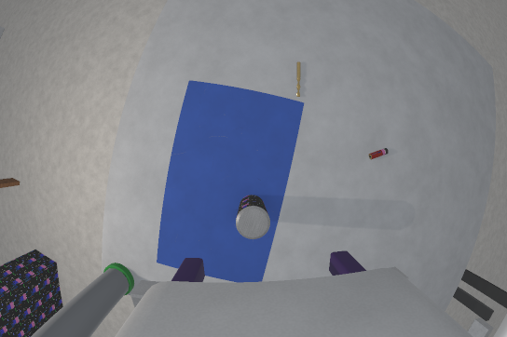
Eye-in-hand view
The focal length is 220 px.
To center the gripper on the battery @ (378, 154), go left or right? right
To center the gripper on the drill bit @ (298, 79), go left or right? right
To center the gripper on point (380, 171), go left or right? right
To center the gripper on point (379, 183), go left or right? right
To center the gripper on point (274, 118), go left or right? right
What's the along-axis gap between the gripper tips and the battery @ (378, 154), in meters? 0.321
